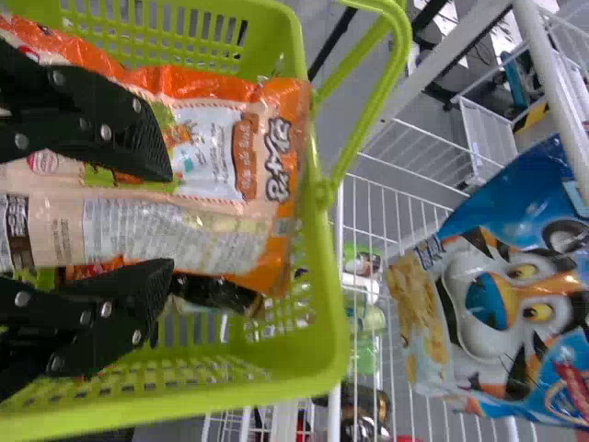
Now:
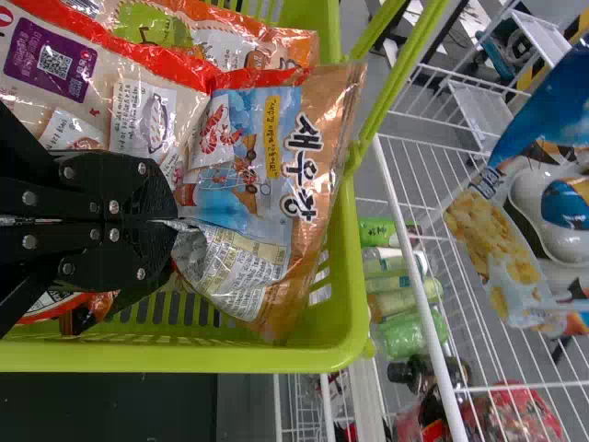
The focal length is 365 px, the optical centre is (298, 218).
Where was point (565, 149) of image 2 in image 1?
[501, 245]
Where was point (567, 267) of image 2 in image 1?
[472, 359]
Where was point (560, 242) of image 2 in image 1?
[473, 335]
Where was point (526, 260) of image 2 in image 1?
[441, 340]
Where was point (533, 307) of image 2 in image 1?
[437, 384]
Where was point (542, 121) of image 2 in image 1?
[491, 207]
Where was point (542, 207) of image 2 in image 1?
[467, 296]
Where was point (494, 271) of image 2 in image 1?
[414, 340]
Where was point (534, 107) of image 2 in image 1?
[487, 192]
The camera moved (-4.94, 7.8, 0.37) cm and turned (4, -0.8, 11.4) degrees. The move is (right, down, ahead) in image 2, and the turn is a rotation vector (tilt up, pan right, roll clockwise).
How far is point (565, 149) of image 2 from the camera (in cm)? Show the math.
Match in image 1: (501, 245)
Lens distortion: small
With the camera's turn undone = (501, 245) rotated by (-4, 0.8, -11.4) degrees = (512, 229)
Disparity in y = 229 − 149 = 80 px
Pixels from centre = 229 − 218 = 11 px
Depth = (focal length × move down − pixels from centre × move ahead) ÷ disparity = (365 × 7.8 − 11 × 0.37) ÷ 80 = (2847 − 4.07) ÷ 80 = 2842.93 ÷ 80 = 35.5 cm
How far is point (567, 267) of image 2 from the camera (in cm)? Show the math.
Match in image 1: (472, 359)
Lens distortion: small
With the camera's turn undone = (472, 359) rotated by (-4, 0.8, -11.4) degrees = (511, 351)
Disparity in y = 351 − 267 = 84 px
Pixels from centre = 351 − 218 = 133 px
Depth = (focal length × move down − pixels from centre × move ahead) ÷ disparity = (365 × 7.8 − 133 × 0.37) ÷ 84 = (2847 − 49.21) ÷ 84 = 2797.79 ÷ 84 = 33.3 cm
